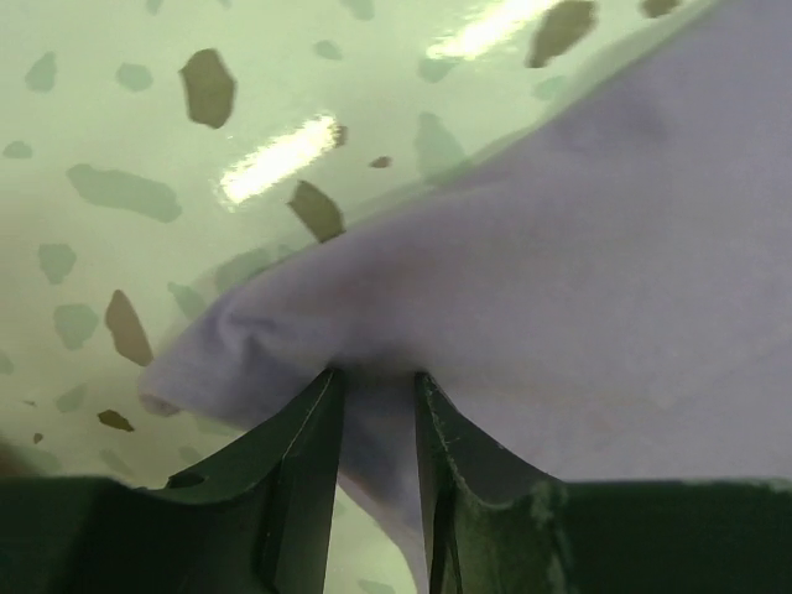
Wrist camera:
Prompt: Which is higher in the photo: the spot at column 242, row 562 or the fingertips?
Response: the fingertips

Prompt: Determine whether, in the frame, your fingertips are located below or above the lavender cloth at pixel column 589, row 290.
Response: below

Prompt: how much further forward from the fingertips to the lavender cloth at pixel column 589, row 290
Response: 14 millimeters

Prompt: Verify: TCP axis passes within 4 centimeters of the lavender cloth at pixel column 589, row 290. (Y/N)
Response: N

